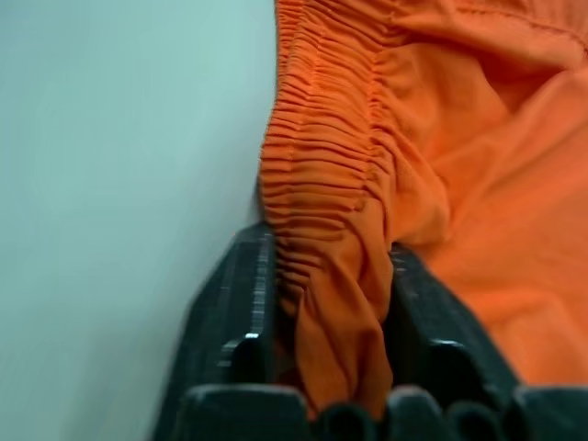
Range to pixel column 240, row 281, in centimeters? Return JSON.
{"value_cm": 6.9}
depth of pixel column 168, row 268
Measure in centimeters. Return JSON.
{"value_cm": 9.1}
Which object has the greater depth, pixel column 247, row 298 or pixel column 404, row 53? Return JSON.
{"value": "pixel column 404, row 53"}
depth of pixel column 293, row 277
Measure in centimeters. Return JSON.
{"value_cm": 7.9}
